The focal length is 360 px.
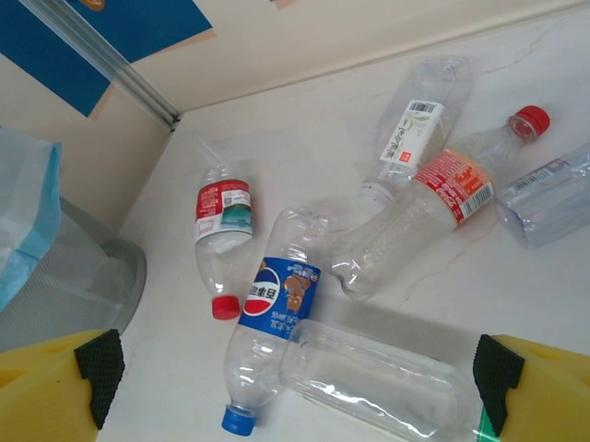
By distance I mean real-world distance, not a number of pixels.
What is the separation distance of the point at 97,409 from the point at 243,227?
0.38 metres

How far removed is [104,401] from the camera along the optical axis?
8.8cm

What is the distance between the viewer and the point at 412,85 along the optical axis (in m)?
0.46

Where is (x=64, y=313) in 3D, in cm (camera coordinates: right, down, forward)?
(-29.4, 11.9, 46.1)

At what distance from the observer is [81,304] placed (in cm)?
47.6

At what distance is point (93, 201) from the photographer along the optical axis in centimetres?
72.2

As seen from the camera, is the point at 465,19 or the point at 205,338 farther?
the point at 465,19

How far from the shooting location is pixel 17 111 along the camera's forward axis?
618mm

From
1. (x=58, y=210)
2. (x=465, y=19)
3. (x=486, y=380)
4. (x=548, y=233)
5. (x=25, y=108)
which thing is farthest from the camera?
(x=25, y=108)

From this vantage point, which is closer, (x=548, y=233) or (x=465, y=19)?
(x=548, y=233)

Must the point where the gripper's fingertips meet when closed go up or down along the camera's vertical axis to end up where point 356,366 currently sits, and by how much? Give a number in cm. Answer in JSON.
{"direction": "down", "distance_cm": 9.2}

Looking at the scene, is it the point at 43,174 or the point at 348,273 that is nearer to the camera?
the point at 348,273

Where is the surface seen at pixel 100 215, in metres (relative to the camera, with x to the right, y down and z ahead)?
(-0.391, -0.012, 0.732)

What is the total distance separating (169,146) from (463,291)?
0.64 m

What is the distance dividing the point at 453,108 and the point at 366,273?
0.731ft

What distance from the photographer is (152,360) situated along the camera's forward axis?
1.543ft

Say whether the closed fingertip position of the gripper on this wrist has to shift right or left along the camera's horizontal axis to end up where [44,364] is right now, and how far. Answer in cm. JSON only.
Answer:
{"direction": "left", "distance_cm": 5.1}

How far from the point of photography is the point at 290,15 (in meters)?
0.54

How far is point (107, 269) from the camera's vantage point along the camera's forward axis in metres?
0.52

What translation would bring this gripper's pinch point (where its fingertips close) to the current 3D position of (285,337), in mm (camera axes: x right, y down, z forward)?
(-9, 77, 250)

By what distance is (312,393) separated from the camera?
0.29 meters

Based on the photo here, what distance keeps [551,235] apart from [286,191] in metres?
0.31

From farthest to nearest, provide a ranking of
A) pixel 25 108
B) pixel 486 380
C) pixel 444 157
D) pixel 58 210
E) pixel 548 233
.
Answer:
pixel 25 108
pixel 58 210
pixel 444 157
pixel 548 233
pixel 486 380

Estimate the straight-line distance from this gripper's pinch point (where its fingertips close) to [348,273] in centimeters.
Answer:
23.2

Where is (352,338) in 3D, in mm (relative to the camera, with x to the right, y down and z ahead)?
(51, 100, 308)

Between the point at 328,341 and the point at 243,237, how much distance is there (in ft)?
0.64

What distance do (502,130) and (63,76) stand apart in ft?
2.43
